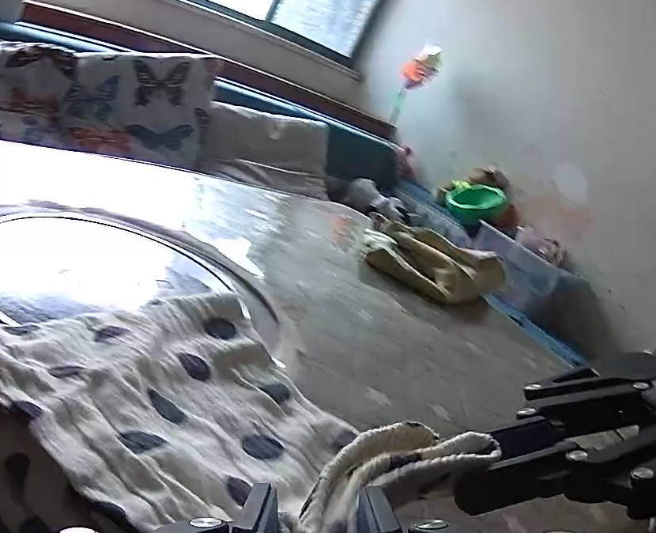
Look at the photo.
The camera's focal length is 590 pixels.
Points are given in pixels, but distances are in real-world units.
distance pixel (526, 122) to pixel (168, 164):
1.53 m
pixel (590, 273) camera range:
2.16 m
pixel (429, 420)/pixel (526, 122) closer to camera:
Pixel (429, 420)
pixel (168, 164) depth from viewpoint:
1.99 m
